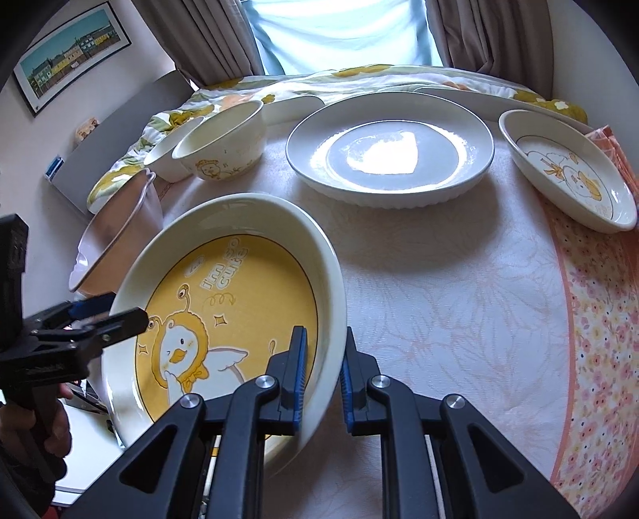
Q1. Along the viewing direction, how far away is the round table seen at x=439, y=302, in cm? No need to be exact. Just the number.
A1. 13

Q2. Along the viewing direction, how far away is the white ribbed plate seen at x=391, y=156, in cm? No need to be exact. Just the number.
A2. 20

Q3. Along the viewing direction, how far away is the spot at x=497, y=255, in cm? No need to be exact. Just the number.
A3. 13

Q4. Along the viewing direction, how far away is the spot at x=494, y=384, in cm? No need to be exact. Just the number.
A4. 10

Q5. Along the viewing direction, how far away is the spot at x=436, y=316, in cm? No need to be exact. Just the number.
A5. 13

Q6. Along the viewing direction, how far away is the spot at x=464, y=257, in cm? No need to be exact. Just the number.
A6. 14

